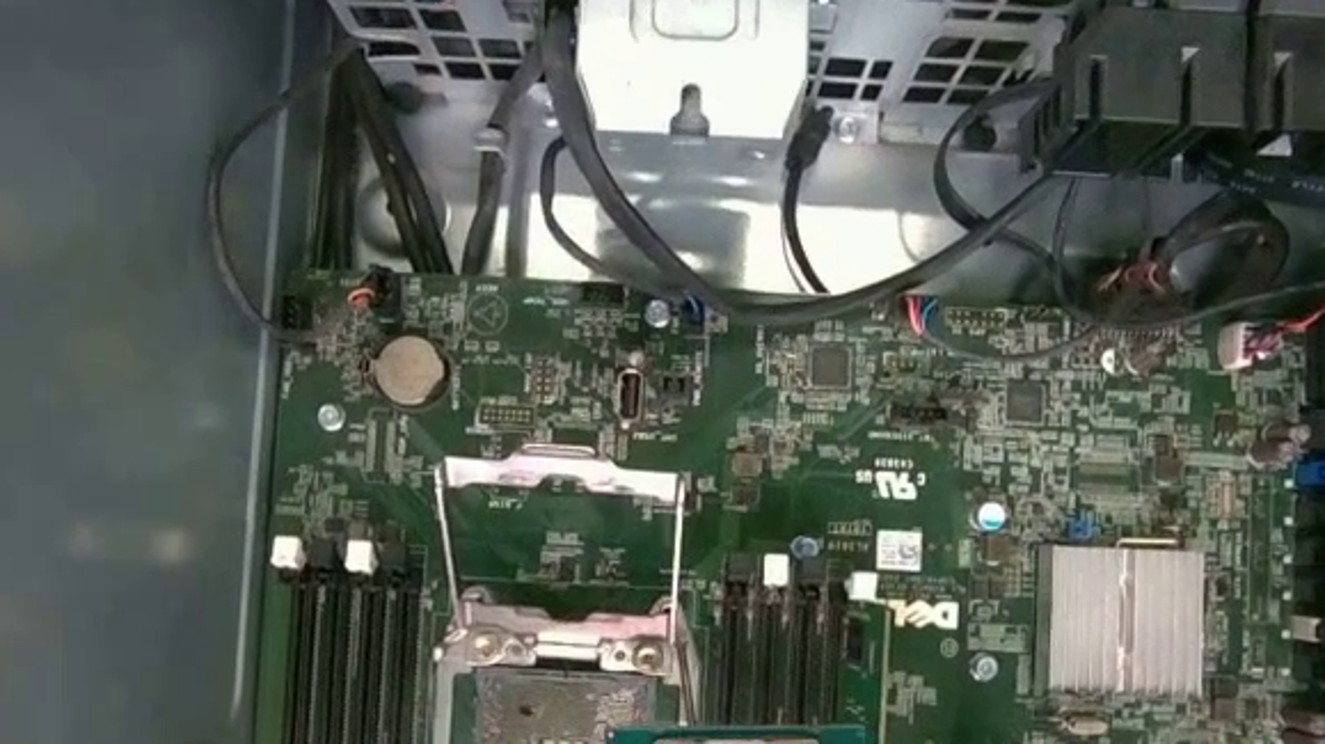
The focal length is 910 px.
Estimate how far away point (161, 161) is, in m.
0.206
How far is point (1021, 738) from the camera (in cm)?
26.3
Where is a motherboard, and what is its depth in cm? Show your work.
Position in the image: (1014, 568)
Edges: (264, 615), (1289, 624)
Size in the image = √((1289 − 264)² + (624 − 615)²) = 1025 px
Real size ≈ 30.0 cm
Distance = focal length × real size / size in the image = 910 × 30.0 / 1025 = 26.6 cm
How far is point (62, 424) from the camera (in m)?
0.178
